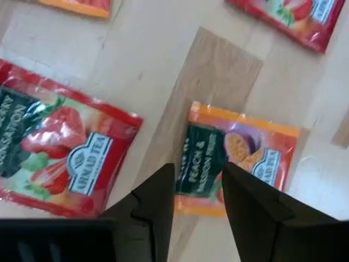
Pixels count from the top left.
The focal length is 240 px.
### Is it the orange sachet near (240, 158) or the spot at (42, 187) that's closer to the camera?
spot at (42, 187)

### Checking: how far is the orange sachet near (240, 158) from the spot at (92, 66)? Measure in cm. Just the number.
10.0

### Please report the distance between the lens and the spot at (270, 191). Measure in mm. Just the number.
75

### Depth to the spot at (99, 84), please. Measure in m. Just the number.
0.126

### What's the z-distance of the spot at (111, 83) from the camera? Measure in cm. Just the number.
12.7

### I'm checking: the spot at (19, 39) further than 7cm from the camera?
Yes.

